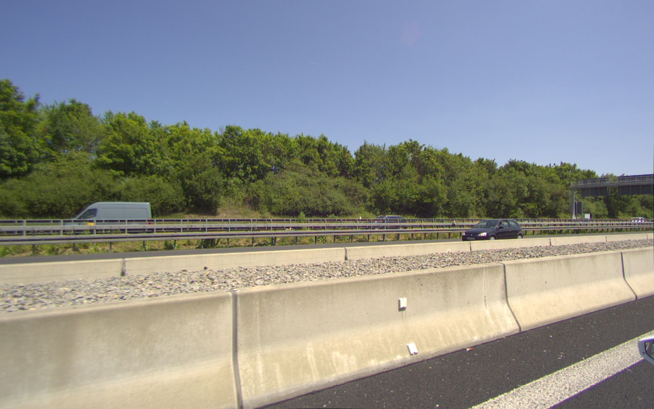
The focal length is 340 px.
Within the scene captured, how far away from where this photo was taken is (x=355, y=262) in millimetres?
5538

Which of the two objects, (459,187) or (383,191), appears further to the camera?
(459,187)

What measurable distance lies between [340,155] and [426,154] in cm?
1761

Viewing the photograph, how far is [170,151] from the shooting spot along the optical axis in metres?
39.3

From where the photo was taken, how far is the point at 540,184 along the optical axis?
69.0m

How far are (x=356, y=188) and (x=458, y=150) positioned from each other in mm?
30312

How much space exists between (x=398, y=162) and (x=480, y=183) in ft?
67.2

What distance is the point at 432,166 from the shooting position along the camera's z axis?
59036 mm

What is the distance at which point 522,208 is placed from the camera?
69.3 m

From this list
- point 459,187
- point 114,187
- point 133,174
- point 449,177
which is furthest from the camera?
point 449,177

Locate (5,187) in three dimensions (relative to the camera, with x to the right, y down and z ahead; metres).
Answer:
(-28.16, -1.60, 29.18)

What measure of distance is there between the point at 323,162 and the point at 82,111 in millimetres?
30367

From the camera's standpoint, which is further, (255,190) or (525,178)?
(525,178)

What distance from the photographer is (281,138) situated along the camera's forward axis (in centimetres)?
5074

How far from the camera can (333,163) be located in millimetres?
53652

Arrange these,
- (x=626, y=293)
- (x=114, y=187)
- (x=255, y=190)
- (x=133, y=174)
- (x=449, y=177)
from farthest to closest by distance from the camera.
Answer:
(x=449, y=177) → (x=255, y=190) → (x=133, y=174) → (x=114, y=187) → (x=626, y=293)

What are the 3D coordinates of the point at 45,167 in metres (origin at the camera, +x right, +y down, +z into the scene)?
(-27.47, -3.67, 32.43)

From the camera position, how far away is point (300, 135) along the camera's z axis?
174ft

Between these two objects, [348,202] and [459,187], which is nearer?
[348,202]

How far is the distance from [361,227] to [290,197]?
2147 centimetres

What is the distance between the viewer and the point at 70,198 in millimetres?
30852

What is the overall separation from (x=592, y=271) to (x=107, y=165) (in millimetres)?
40411

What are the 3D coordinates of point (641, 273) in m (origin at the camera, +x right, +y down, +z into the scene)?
(6.12, 1.25, 6.59)
